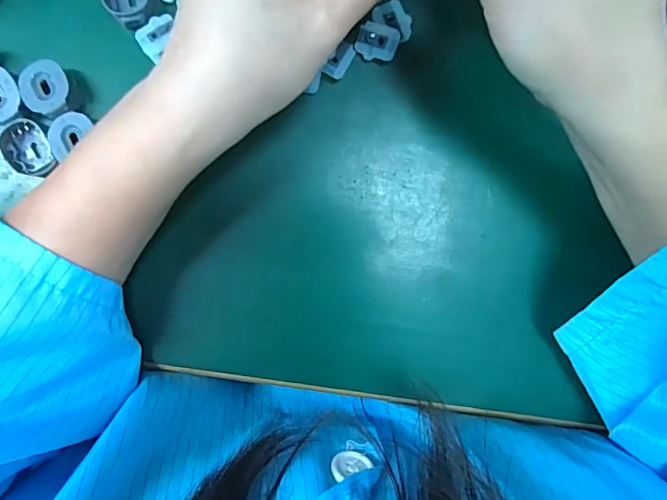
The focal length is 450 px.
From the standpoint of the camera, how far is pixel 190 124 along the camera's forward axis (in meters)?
0.168

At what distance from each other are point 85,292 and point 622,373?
0.829 ft

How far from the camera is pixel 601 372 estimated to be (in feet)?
0.766

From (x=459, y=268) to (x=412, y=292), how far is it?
0.031 meters

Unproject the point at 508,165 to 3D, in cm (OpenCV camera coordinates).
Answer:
(9.5, -4.6, 25.1)

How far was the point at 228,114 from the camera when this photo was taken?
169mm

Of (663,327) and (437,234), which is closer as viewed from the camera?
(663,327)

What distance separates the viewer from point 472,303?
0.271 metres

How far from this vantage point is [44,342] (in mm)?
182

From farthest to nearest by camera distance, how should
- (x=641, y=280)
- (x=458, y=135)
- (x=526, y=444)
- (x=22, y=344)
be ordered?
(x=458, y=135)
(x=526, y=444)
(x=641, y=280)
(x=22, y=344)

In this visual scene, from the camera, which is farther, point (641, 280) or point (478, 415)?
point (478, 415)

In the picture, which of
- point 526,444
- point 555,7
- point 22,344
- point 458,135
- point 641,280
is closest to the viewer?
point 555,7

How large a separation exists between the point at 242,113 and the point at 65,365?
13.8cm

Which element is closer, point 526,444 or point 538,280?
point 526,444

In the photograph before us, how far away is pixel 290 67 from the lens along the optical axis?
166mm

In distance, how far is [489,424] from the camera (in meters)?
0.243

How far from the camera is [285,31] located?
0.156 m

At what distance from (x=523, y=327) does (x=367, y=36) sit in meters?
0.181

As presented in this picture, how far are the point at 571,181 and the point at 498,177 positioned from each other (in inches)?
1.39

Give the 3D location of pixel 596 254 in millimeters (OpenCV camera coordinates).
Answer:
(131, 2, 235)

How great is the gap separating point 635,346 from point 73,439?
0.259 metres

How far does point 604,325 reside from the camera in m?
0.220

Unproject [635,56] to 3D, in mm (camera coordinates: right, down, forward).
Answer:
(98, -64, 153)
